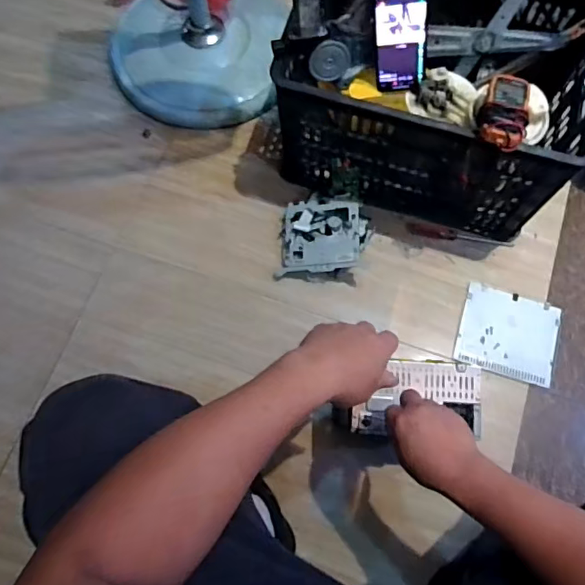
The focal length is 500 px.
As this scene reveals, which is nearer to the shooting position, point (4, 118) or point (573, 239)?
point (573, 239)

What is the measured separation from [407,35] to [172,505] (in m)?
0.713

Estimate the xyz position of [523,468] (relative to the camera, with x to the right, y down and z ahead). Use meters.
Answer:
(0.391, 0.298, 0.828)

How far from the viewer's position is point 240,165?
1.038 m

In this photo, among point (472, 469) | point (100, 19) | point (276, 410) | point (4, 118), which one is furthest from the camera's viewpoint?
point (100, 19)

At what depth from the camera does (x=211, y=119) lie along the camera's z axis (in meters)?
1.047

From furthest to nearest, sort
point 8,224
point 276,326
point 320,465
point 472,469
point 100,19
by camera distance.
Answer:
1. point 100,19
2. point 8,224
3. point 276,326
4. point 320,465
5. point 472,469

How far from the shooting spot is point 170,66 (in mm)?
1071

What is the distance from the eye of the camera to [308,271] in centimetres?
92.3

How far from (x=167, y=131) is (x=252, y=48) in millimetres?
260

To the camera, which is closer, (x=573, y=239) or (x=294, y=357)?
(x=294, y=357)

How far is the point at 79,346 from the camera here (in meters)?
0.915

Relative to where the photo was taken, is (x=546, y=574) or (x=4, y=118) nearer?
(x=546, y=574)

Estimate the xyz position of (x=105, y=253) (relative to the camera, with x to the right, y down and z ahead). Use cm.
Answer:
(-35.3, -7.4, 98.3)

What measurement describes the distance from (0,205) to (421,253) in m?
0.825

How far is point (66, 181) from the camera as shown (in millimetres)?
1046

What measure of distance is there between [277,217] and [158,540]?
0.720 meters

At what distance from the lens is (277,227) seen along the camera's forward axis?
980 mm

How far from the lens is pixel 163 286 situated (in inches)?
37.93

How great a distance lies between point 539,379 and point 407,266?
0.312 meters

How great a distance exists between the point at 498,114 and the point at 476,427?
438 millimetres

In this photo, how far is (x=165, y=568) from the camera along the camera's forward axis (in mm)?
350

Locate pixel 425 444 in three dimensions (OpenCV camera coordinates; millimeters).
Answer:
(139, 159, 518)
